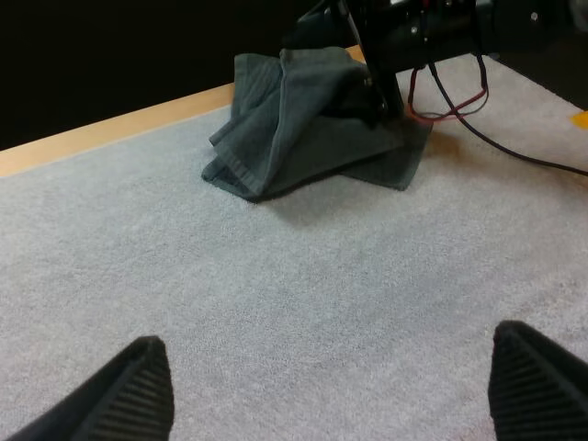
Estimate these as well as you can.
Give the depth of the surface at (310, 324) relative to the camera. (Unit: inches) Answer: That's 19.6 inches.
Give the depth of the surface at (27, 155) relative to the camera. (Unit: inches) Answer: That's 26.8 inches.
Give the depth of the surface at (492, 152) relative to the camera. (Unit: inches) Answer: That's 26.8 inches.
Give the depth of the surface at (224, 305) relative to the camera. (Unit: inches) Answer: That's 20.3 inches.
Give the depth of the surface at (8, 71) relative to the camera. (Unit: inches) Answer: That's 30.5 inches.
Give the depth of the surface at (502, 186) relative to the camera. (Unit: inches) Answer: That's 25.0 inches.
